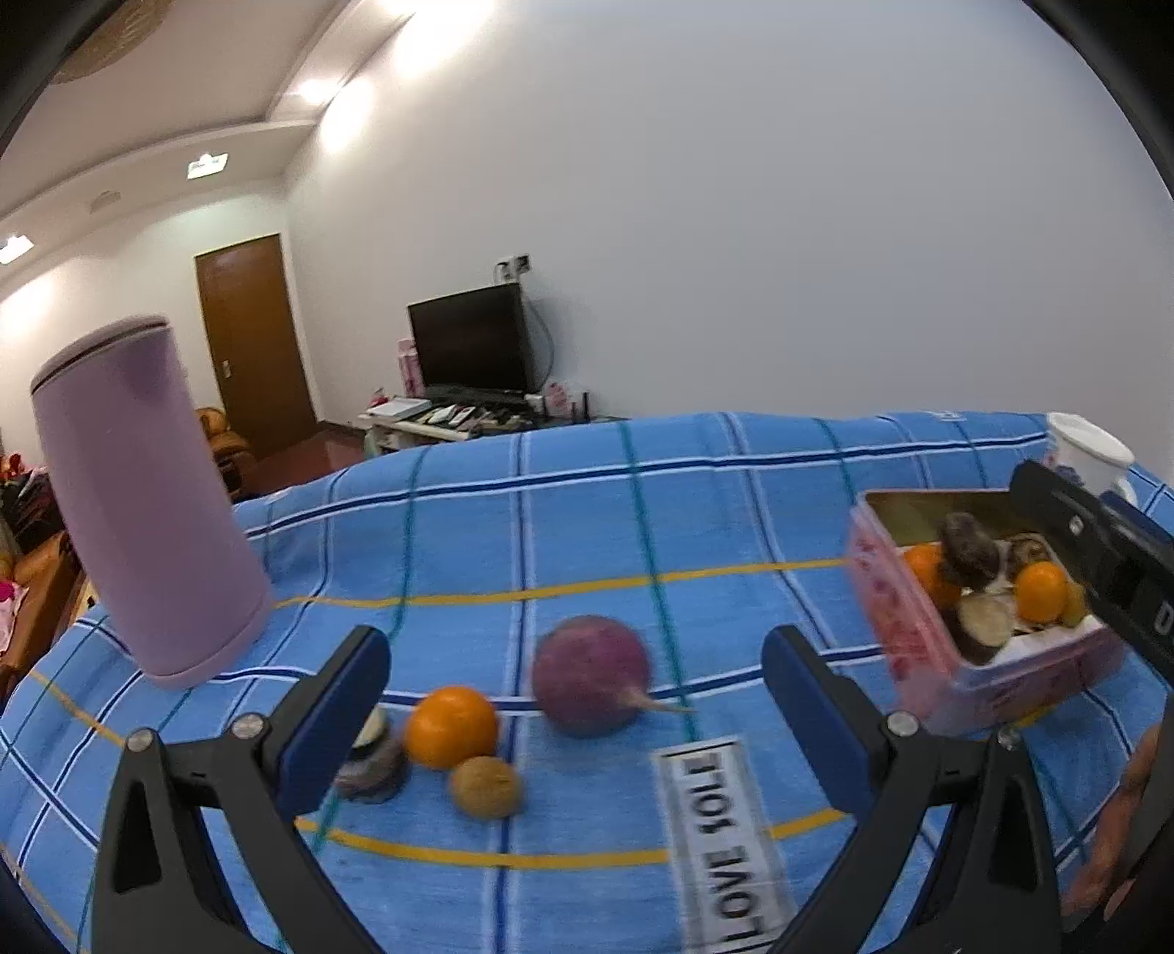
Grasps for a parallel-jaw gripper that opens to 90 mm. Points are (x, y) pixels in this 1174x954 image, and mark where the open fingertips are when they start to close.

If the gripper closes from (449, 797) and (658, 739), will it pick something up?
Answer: No

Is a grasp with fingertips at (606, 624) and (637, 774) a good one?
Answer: Yes

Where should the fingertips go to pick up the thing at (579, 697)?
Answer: [[517, 689], [672, 686]]

